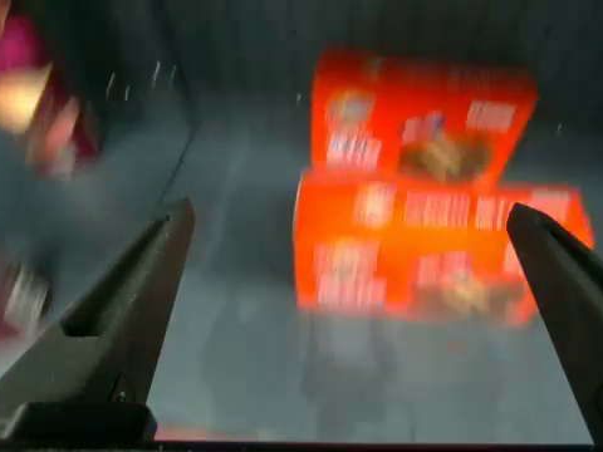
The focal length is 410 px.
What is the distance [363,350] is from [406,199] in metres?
0.122

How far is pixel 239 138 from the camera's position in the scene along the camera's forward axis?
0.460 metres

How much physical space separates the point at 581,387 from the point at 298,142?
394 mm

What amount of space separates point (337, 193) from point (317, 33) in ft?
0.569

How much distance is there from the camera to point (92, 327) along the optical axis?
0.082 meters

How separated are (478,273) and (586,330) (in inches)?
8.16

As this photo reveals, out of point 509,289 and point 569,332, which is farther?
point 509,289

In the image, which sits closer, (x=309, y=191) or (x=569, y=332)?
(x=569, y=332)

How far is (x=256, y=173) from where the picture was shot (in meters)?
0.430

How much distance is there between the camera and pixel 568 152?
1.340ft

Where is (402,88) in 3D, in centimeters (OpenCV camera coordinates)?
(8.9, -12.0, 35.4)

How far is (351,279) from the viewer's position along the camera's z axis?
31.0cm

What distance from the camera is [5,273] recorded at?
0.990 feet

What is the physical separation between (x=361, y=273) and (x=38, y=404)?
25.3 centimetres

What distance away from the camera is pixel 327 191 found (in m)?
0.275

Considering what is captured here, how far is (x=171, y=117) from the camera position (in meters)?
0.459

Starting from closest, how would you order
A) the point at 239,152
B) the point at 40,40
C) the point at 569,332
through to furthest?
the point at 569,332
the point at 40,40
the point at 239,152

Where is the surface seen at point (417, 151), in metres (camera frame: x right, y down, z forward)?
(0.114, -0.073, 0.397)

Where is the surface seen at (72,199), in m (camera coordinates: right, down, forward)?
(-0.227, -0.027, 0.423)

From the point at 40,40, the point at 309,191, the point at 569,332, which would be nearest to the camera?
the point at 569,332

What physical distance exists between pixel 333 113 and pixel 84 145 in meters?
0.245

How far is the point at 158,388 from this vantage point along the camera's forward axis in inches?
11.93
